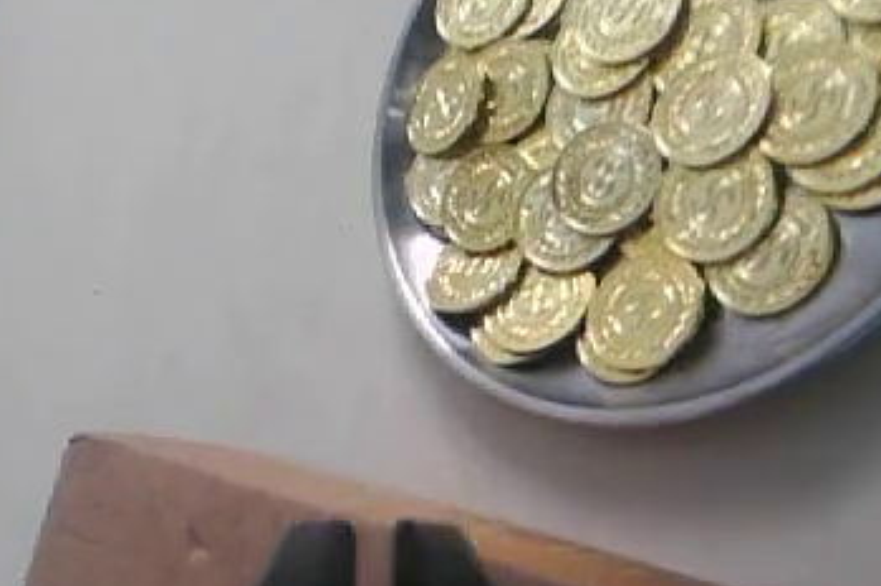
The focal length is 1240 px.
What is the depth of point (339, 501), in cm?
26.6
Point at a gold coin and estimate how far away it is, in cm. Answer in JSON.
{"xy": [783, 269], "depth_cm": 31.0}
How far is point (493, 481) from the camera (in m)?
0.359
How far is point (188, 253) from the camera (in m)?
0.498
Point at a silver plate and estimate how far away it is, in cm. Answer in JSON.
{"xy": [743, 357], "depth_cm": 31.0}
